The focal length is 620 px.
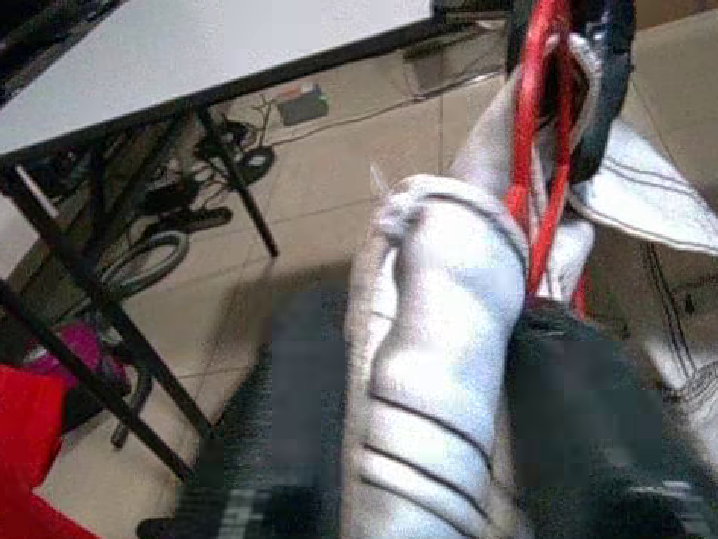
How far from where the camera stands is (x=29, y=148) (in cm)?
78.6

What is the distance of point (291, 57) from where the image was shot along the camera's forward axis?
66.8cm

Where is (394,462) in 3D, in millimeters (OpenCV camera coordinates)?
(4, 23, 74)

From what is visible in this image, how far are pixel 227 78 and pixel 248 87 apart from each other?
0.99 inches

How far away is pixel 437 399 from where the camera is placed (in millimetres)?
77

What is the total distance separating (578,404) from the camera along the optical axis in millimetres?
71

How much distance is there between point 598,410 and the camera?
0.069 metres

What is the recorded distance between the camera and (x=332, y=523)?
0.212 feet

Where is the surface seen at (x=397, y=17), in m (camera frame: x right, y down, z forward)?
(0.041, -0.266, 0.650)

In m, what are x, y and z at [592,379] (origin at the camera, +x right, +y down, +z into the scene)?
(0.028, 0.013, 0.072)

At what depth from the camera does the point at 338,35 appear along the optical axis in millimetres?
670

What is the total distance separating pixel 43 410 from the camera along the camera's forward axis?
551 millimetres

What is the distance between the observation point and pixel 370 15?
0.681 metres
